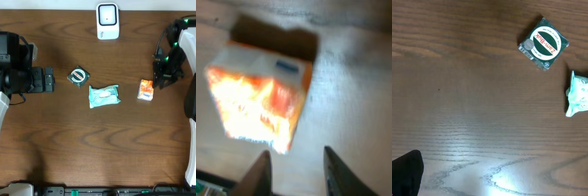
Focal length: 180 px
* **the dark green Zam-Buk packet at 543,43 forward separation from the gripper tips along the approach axis:** 236 mm
* **the dark green Zam-Buk packet at 543,43 side-to-side offset from the fingertips:** right 62 mm
